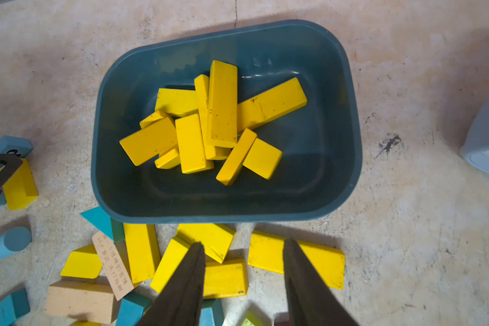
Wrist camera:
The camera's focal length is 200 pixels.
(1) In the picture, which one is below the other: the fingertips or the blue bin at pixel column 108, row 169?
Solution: the fingertips
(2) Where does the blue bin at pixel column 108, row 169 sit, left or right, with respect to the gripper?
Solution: left
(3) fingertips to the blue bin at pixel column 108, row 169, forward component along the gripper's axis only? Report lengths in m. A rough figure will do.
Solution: 0.11
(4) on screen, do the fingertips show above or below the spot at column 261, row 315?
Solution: above
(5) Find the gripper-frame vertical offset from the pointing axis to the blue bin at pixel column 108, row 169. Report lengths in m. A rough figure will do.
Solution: down by 0.03
